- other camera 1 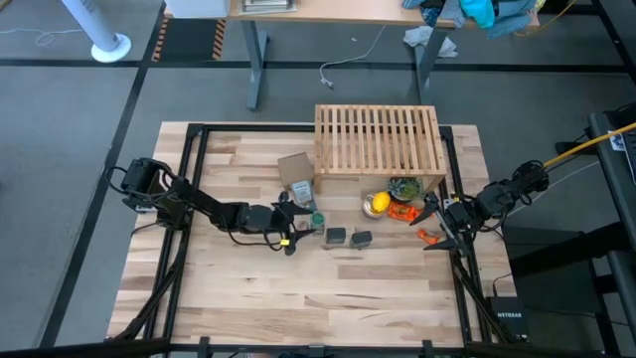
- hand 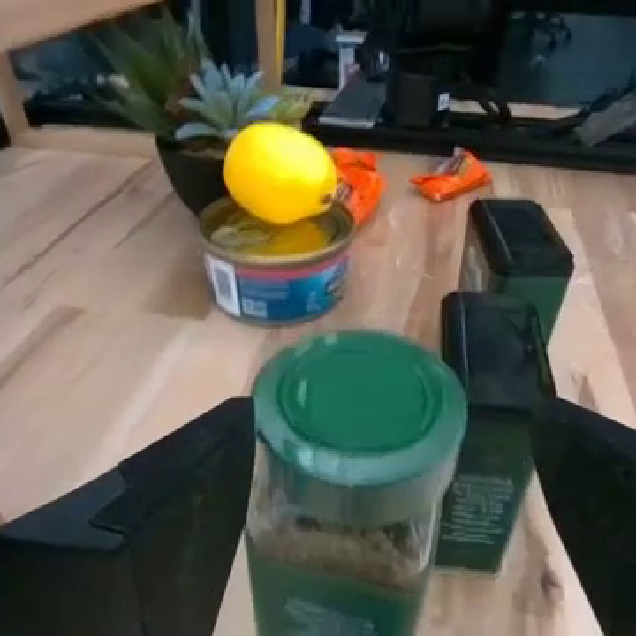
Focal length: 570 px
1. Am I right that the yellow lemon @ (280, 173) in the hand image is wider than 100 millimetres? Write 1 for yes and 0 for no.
0
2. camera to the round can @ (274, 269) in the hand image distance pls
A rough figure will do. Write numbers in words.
two hundred ninety-one millimetres
